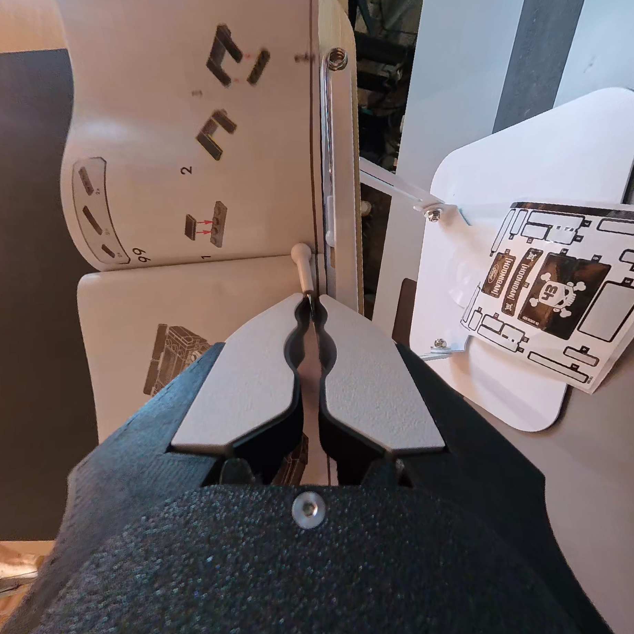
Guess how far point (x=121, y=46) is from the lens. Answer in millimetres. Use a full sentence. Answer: The z-distance from the camera to point (x=121, y=46) is 131 millimetres.
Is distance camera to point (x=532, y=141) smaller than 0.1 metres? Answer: Nope
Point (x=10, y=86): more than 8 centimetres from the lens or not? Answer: Yep
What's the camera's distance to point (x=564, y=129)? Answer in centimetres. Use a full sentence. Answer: Along the camera's viewing axis, point (x=564, y=129) is 18.4 centimetres out.
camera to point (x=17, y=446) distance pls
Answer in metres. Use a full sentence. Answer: From where the picture was taken, point (x=17, y=446) is about 0.173 metres away.
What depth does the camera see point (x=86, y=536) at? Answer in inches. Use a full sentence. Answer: In this image, the depth of point (x=86, y=536) is roughly 1.9 inches.
